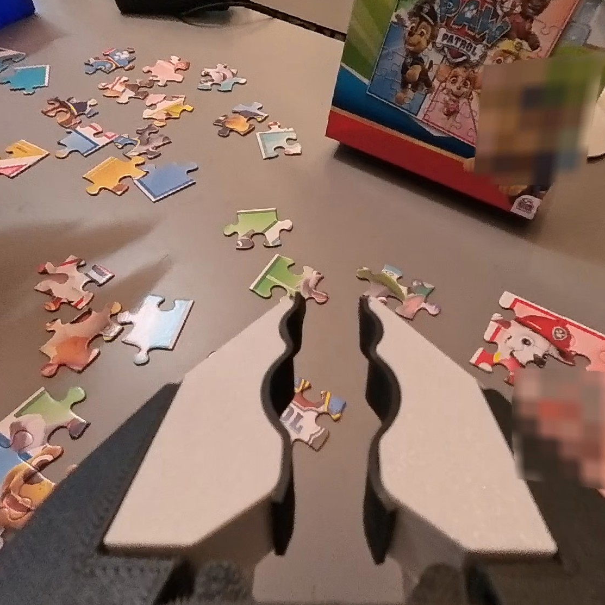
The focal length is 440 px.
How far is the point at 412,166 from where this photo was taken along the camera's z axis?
346mm

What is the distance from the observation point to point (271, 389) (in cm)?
9.5

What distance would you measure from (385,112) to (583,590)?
34.3cm

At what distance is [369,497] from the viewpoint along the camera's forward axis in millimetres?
211

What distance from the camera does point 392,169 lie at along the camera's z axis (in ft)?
1.23

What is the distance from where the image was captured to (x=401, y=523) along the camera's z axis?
66mm

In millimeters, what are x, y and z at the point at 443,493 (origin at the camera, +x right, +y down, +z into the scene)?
(23, 31, 67)

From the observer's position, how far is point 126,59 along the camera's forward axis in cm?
48.8

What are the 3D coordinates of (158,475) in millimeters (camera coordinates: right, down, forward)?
(-24, 30, 74)

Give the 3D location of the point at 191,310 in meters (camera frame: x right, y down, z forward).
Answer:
(-0.070, 0.007, 0.291)

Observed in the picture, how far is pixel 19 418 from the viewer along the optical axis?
0.813 feet

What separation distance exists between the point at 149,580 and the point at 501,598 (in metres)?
0.05

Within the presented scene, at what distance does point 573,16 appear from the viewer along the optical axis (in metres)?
0.26

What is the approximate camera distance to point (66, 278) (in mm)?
309
